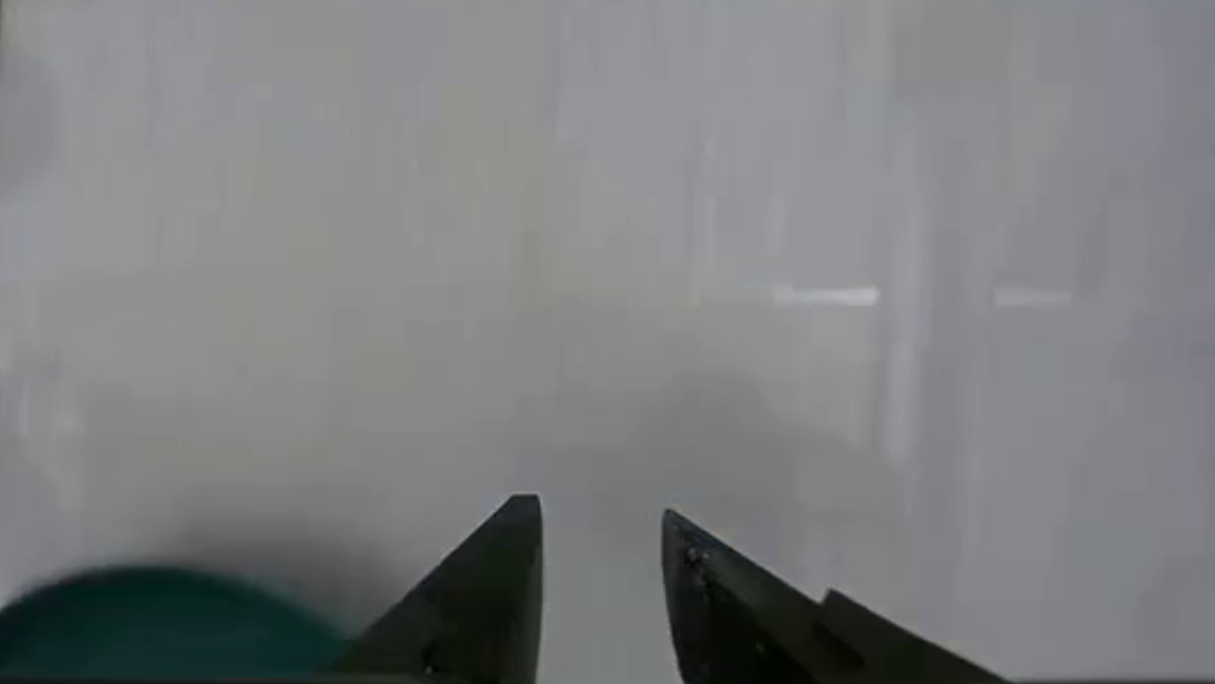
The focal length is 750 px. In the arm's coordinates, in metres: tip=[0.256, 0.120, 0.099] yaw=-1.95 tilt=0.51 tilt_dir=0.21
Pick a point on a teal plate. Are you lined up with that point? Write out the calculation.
Teal plate: at (142, 622)
Where the gripper would land: (666, 483)
Offset right in the picture: about -0.163 m
Offset up in the picture: about -0.047 m
Picture right, in the arm's axes = (cos(yaw), sin(yaw)) = (cos(-1.95), sin(-1.95)) = (-0.370, -0.929)
Picture up, in the arm's axes = (-sin(yaw), cos(yaw)) = (0.929, -0.370)
Move = offset right * picture right + offset up * picture up = -0.163 * (-0.370, -0.929) + (-0.047) * (0.929, -0.370) = (0.017, 0.169) m
New position = tip + move = (0.256, 0.120) + (0.017, 0.169) = (0.273, 0.289) m
Distance to move = sqrt(0.017^2 + 0.169^2) = 0.170 m
Lined up (within 0.02 m)? 0.170 >= 0.02, so no
